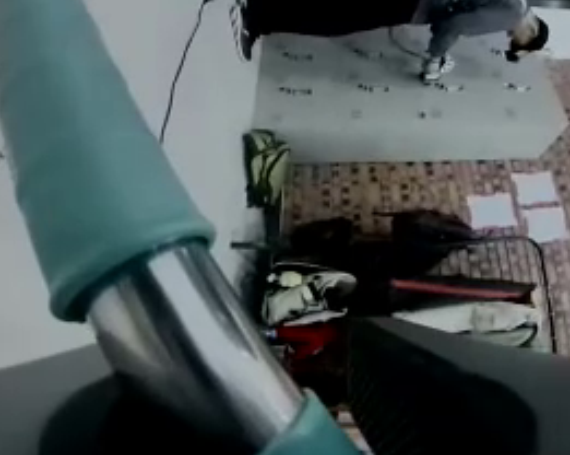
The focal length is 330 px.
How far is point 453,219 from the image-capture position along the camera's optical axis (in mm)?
1717

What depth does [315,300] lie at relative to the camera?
1.518m

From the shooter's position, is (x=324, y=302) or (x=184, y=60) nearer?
(x=184, y=60)

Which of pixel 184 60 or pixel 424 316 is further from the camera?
pixel 424 316

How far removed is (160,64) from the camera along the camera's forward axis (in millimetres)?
868

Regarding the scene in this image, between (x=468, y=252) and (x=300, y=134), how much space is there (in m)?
1.146

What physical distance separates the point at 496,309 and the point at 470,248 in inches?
15.82

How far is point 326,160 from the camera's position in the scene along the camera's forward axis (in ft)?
6.410

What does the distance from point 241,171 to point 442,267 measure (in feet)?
3.855

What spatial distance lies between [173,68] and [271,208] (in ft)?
3.205

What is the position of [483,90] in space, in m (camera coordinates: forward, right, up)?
(1.662, 1.197, 0.774)

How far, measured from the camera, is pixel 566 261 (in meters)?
1.642

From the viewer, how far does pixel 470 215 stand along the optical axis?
178.8 cm

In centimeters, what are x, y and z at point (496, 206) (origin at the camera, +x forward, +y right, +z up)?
(178.6, 127.2, 8.3)

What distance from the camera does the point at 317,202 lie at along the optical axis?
1876 mm

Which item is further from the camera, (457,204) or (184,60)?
(457,204)

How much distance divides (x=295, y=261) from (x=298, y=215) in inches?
13.40

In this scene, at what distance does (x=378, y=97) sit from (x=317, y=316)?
1.201 meters

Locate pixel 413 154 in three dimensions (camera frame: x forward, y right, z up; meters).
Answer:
(1.853, 0.774, 0.420)

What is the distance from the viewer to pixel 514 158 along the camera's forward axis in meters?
1.842

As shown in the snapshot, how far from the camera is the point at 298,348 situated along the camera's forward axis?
149.8 cm
